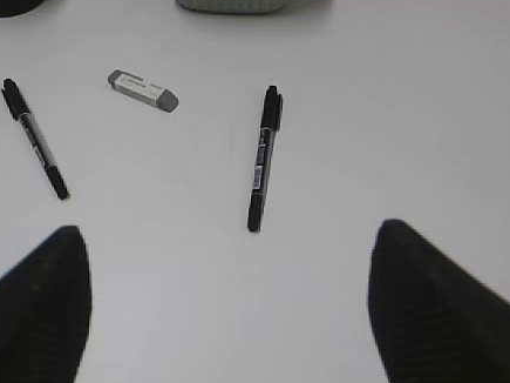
is it lined up with the pen within 4.8 centimetres or not Answer: No.
Question for the scene: gripper goes 50 centimetres ahead in its facing direction — is the pen still beyond it? Answer: No.
